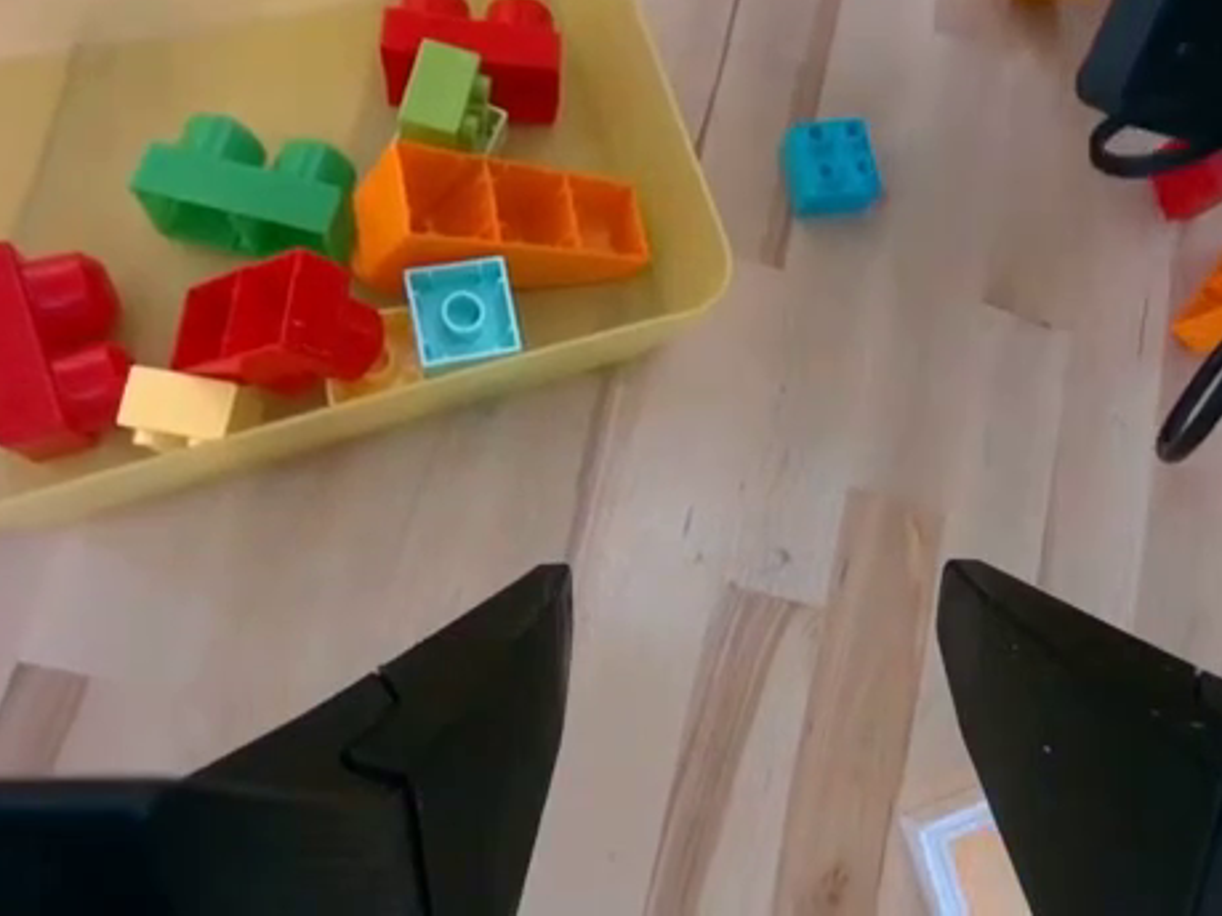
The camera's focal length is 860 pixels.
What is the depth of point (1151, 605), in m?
0.361
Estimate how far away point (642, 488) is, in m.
0.327
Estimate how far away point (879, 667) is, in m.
0.333
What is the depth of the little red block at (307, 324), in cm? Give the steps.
Actual size ≈ 6.6 cm
Opposite edges: (188, 298), (383, 342)
Size in pixels = √((383 - 188)² + (342 - 298)²) = 200 px
Depth = focal length · actual size / size in pixels = 860 · 6.6 / 200 = 28.4 cm
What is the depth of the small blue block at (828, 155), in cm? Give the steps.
Actual size ≈ 3.7 cm
Opposite edges: (825, 120), (835, 213)
Size in pixels = √((835 - 825)² + (213 - 120)²) = 94 px
Depth = focal length · actual size / size in pixels = 860 · 3.7 / 94 = 33.9 cm
